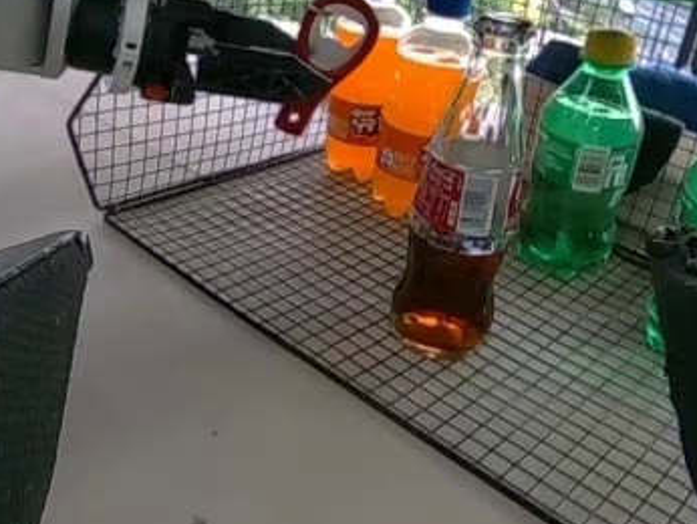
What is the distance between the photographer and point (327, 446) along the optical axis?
36.5cm

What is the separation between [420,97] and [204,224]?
0.529 feet

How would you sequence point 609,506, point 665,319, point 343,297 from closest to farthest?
point 665,319, point 609,506, point 343,297

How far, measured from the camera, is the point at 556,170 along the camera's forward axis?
48.1 centimetres

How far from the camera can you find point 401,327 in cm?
43.3

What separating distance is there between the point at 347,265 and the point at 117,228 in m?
0.145

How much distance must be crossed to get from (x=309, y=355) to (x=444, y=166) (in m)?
0.118

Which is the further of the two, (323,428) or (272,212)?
(272,212)

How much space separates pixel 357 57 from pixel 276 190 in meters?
0.138

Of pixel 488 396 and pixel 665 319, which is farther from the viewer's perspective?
pixel 488 396

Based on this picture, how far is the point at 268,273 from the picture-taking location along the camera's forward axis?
0.476 metres

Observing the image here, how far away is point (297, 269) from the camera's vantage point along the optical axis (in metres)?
0.484

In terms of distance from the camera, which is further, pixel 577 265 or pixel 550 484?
pixel 577 265

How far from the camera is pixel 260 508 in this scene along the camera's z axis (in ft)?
1.077

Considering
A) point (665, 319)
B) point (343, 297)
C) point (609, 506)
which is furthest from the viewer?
point (343, 297)

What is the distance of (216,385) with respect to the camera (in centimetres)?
38.7

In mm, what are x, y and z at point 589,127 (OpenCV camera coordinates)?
(140, -78, 467)

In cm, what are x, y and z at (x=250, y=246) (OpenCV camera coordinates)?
(-6.1, -1.0, 49.7)

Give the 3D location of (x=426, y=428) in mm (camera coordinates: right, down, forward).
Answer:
(36, 76, 382)

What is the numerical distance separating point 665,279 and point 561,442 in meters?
0.307

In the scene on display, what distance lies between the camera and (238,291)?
0.457 meters

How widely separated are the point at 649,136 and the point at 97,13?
359mm

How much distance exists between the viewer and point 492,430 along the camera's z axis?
1.273 ft
